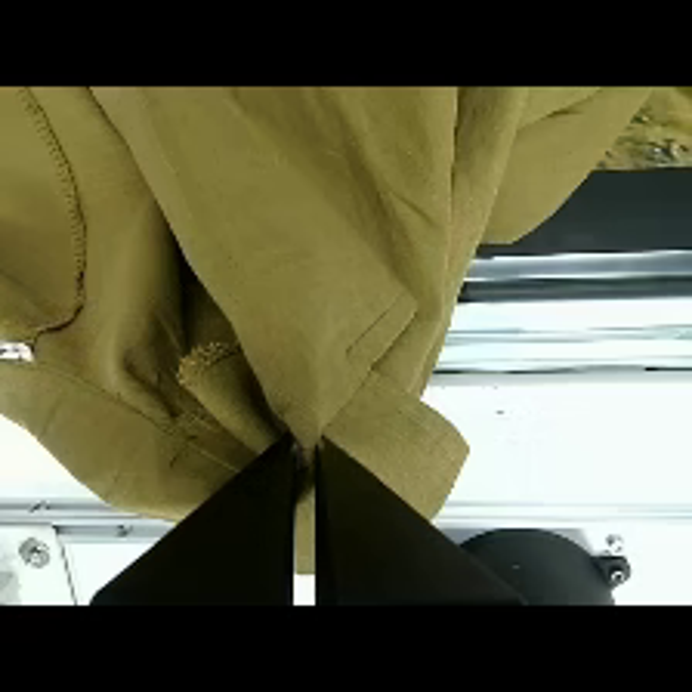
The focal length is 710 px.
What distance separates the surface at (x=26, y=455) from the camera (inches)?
16.9 in

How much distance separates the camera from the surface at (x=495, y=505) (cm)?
39.0 cm

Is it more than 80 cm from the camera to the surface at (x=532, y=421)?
no

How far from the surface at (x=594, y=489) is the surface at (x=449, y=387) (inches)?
3.8 in

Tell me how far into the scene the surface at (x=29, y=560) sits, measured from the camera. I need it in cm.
44.0 cm

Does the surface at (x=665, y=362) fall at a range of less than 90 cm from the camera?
yes

